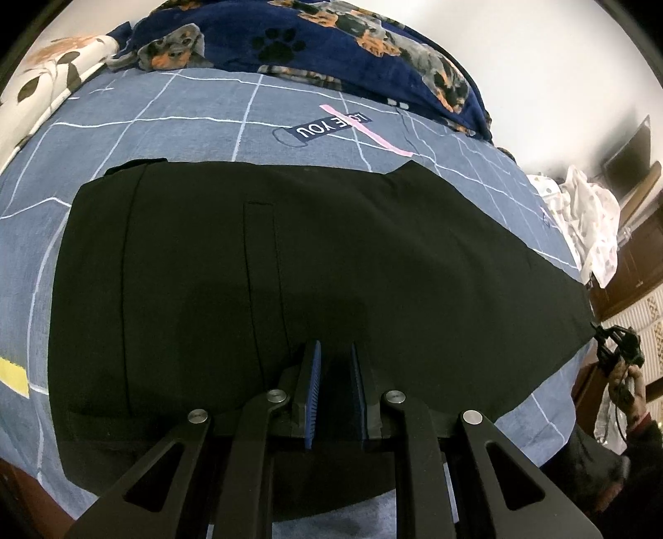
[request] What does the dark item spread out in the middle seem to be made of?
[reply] It seems to be made of smooth, dark woven fabric.
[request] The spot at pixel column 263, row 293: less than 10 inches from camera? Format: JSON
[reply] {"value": true}
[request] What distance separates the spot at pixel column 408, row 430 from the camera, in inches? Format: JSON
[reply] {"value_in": 2.4}
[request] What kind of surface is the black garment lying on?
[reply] A bed with a blue, white-lined sheet.
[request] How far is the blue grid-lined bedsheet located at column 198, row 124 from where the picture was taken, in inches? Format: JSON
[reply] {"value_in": 7.3}
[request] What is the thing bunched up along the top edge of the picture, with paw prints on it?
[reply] It looks like a navy blue blanket printed with dogs and paw prints.
